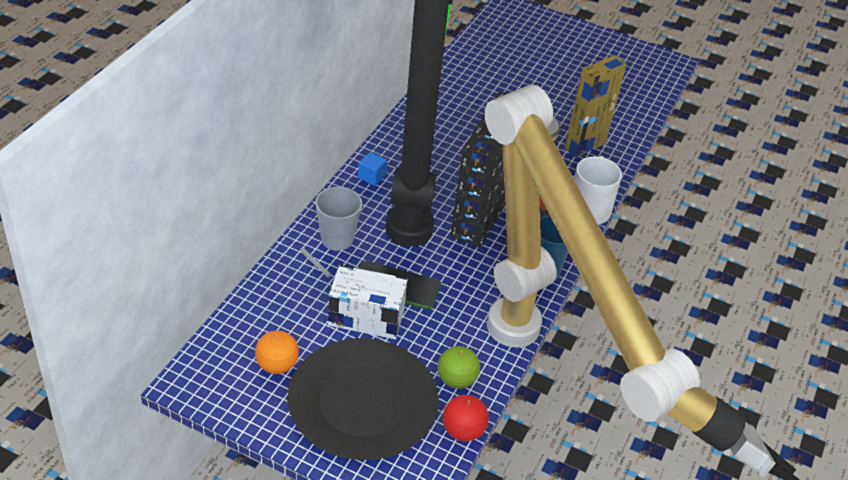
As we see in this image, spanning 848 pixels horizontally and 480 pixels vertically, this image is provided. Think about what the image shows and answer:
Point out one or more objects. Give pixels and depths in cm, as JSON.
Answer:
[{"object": "cube", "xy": [372, 168], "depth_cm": 206.8}]

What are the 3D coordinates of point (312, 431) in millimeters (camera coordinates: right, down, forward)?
(-170, 291, 1669)

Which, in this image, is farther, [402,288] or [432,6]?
[402,288]

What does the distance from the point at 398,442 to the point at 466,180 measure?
487 mm

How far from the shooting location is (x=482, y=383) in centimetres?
177.9

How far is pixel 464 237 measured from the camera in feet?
6.55

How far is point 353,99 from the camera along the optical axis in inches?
99.77

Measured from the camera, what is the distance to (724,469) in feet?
8.62

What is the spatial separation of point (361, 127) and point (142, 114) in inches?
37.68

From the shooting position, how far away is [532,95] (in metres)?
1.60

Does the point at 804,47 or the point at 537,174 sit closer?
the point at 537,174

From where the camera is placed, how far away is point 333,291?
178.7 cm

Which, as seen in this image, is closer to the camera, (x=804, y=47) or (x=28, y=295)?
(x=28, y=295)

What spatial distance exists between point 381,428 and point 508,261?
330 mm

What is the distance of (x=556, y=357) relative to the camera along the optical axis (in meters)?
2.83

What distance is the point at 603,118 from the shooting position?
217.6 cm

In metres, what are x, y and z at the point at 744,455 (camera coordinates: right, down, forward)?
(0.402, 0.271, 1.377)

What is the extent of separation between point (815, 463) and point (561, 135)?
108.9 cm
